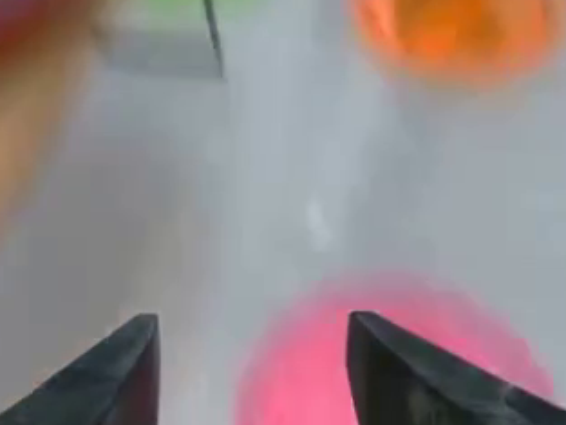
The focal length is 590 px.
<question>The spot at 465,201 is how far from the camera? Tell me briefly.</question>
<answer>37.6 centimetres from the camera.</answer>
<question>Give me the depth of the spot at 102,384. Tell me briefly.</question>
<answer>Roughly 7.0 centimetres from the viewpoint.</answer>
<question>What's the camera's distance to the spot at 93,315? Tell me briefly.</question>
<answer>34.8 centimetres or so.</answer>
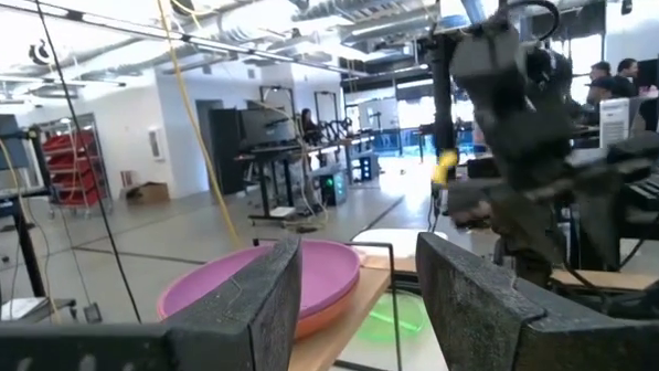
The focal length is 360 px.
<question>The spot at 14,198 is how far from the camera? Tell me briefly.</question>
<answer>222.5 centimetres from the camera.</answer>
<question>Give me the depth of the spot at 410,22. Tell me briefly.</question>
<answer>Roughly 455.6 centimetres from the viewpoint.</answer>
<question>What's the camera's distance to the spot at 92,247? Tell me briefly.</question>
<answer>402.5 centimetres or so.</answer>
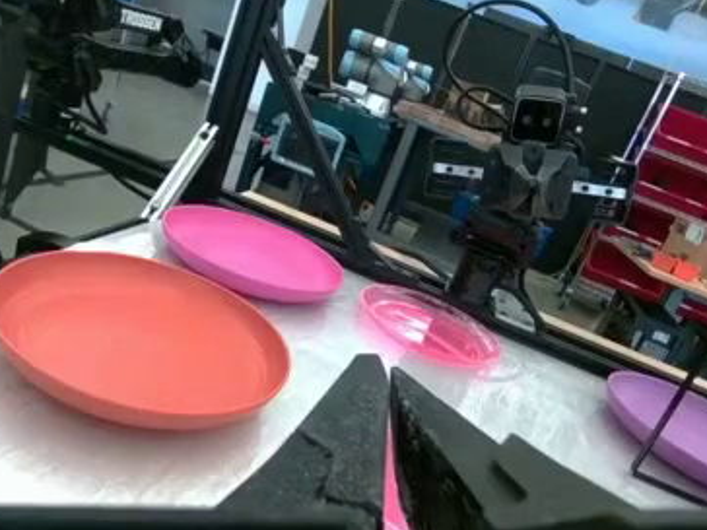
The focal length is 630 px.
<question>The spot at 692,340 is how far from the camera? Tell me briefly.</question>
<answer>270.4 centimetres from the camera.</answer>
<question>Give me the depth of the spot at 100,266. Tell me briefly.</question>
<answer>Roughly 46.4 centimetres from the viewpoint.</answer>
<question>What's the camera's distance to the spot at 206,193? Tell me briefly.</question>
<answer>76.9 centimetres or so.</answer>
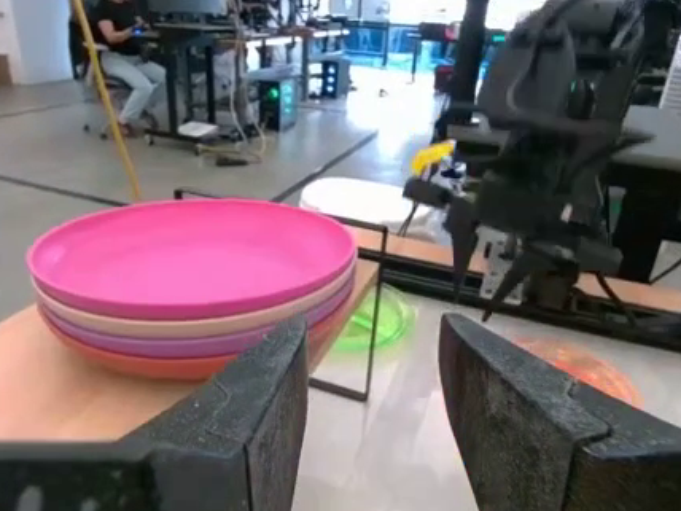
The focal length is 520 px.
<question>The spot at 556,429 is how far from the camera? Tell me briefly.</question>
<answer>6.2 centimetres from the camera.</answer>
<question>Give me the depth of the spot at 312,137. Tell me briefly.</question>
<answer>Roughly 450.6 centimetres from the viewpoint.</answer>
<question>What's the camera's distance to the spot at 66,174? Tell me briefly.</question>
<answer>336.3 centimetres or so.</answer>
